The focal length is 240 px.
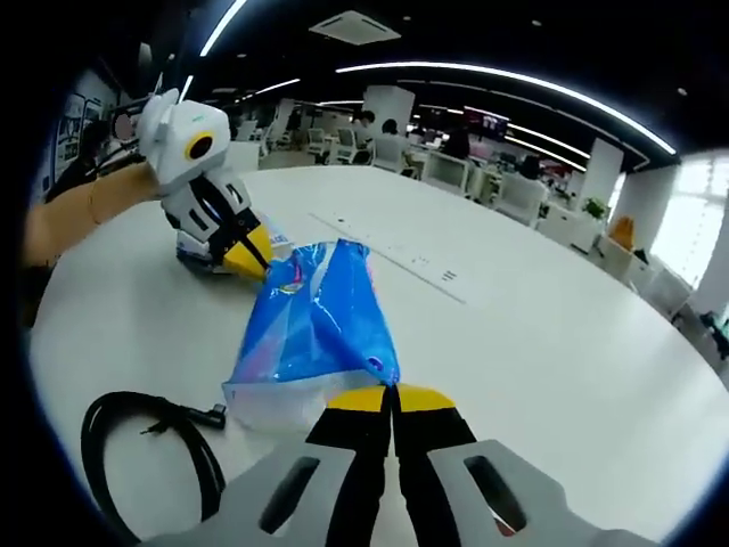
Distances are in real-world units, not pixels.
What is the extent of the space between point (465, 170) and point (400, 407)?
2259 mm

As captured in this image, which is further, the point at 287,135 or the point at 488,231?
the point at 287,135

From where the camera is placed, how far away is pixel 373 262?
0.299m

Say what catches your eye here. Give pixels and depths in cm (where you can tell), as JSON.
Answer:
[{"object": "cable", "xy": [203, 451]}, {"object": "package", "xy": [319, 331], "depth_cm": 12.5}]

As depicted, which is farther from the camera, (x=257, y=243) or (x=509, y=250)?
(x=509, y=250)

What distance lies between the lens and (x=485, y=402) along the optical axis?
15.7 centimetres

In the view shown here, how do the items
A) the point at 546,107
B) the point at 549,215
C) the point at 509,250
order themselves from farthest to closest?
the point at 546,107, the point at 549,215, the point at 509,250

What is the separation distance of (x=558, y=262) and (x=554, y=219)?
7.547ft

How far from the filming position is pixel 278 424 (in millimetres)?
112

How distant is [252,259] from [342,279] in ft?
0.336

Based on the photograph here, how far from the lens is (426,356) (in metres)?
0.191

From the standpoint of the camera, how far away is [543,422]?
0.141 m

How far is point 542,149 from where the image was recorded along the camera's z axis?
12.041 feet

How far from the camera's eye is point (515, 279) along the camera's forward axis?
1.127 feet

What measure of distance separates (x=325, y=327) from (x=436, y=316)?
0.139 metres

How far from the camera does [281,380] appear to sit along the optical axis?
0.340 feet

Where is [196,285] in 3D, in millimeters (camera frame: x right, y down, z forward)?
(-200, 9, 196)

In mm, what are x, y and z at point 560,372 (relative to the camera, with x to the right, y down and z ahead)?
(185, 100, 190)
